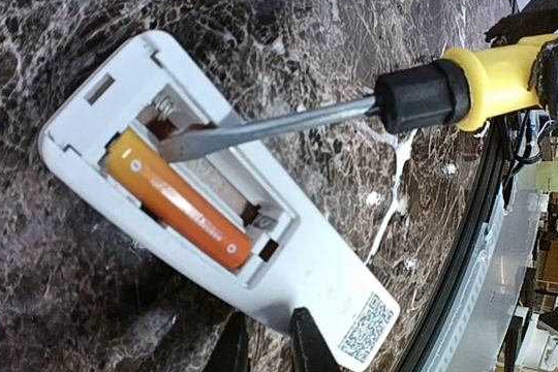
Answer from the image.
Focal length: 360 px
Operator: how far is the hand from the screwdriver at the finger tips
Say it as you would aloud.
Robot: eight centimetres
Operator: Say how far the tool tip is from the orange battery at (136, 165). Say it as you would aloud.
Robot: six centimetres
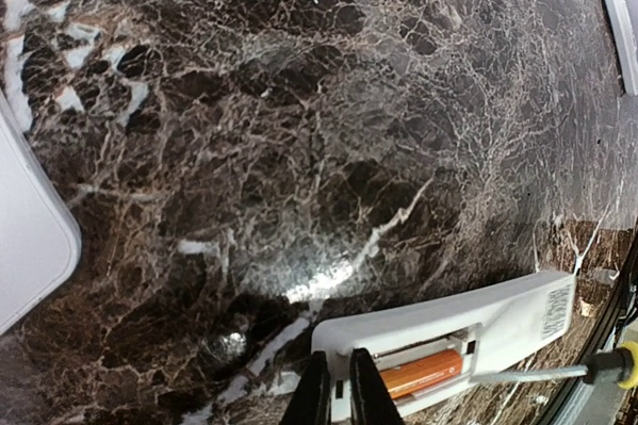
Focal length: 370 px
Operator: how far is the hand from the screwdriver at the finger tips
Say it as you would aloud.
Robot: ten centimetres
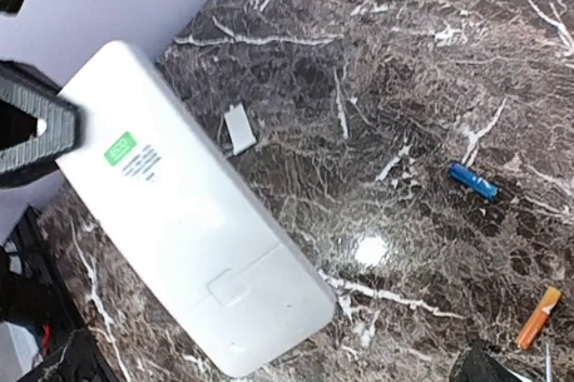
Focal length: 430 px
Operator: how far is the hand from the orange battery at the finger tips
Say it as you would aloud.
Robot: twenty-two centimetres
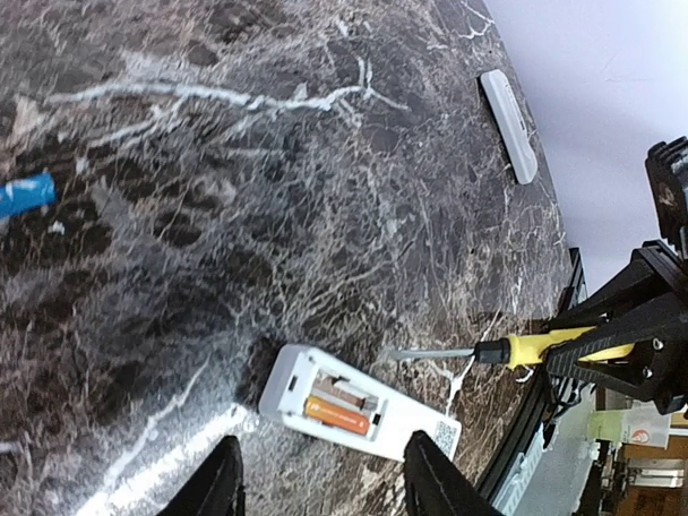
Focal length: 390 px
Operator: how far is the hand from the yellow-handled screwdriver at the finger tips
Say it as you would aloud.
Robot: thirteen centimetres
